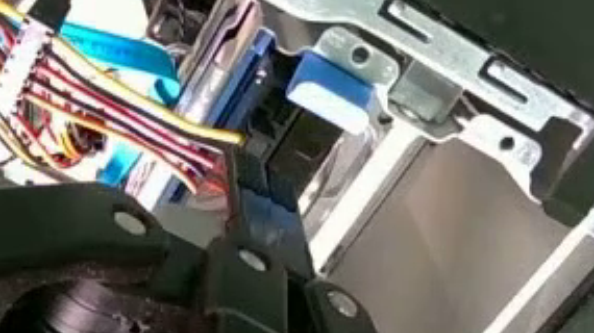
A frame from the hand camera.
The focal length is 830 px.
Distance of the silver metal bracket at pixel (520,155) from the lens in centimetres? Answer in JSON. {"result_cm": 17.0}
